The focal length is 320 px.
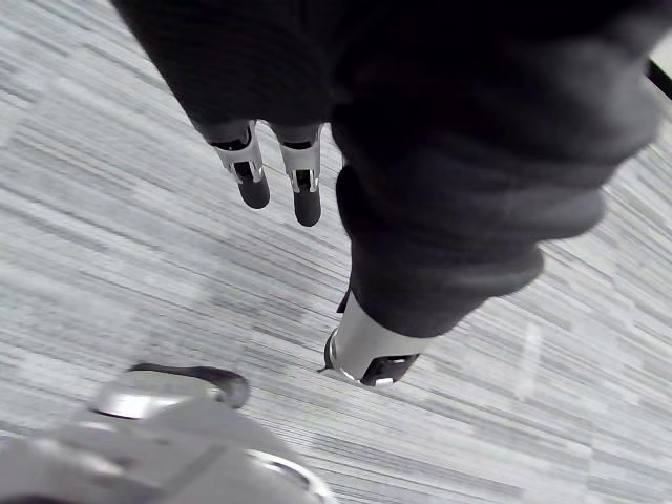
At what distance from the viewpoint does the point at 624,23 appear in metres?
0.042

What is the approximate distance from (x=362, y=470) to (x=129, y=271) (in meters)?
0.539

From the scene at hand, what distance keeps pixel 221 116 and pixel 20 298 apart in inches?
22.89

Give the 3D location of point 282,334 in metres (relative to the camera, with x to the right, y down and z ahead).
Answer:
(-0.111, 0.122, 0.574)

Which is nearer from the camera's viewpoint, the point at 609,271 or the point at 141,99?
the point at 141,99

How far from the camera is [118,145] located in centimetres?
52.9

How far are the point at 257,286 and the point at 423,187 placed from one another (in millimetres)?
538

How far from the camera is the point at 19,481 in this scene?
0.153m

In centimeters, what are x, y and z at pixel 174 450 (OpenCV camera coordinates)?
(-10.1, 10.9, 19.1)

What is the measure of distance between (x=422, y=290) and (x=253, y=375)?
1.759ft

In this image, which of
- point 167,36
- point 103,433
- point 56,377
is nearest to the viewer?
point 167,36

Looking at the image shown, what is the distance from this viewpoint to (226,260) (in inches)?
22.05

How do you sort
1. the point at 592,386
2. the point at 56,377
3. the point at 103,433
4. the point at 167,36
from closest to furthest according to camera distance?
the point at 167,36 → the point at 103,433 → the point at 56,377 → the point at 592,386

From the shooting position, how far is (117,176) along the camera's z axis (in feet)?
1.719

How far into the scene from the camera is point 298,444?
0.564m

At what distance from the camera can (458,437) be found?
682mm

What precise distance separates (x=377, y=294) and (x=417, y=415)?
652 millimetres

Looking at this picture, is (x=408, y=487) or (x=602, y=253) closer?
(x=408, y=487)

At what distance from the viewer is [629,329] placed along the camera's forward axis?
2.935ft

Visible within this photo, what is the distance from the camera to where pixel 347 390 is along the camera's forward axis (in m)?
0.605

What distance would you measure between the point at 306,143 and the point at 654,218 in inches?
51.28

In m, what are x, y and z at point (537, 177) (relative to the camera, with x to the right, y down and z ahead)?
(0.034, -0.016, 0.057)
